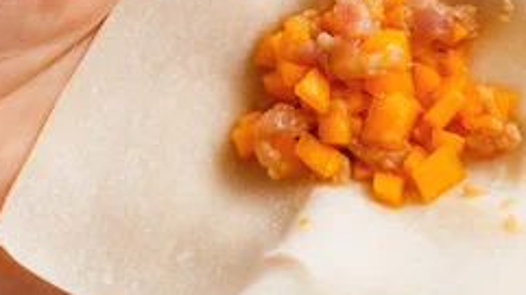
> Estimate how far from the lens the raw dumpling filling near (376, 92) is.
32.8 centimetres
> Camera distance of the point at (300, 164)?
33.8 centimetres
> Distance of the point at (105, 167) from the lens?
33.6 centimetres
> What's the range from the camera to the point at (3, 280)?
36.7 centimetres
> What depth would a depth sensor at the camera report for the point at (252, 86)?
34.4 centimetres
